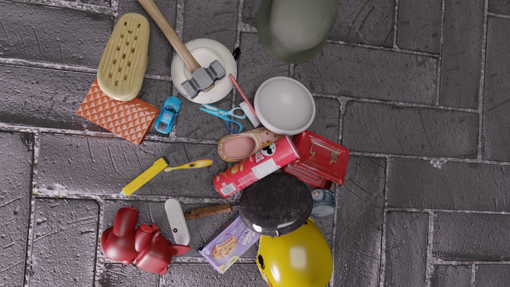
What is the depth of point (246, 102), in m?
1.000
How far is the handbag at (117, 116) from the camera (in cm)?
95.3
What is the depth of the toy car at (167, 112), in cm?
99.3
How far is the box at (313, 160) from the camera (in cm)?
105.4
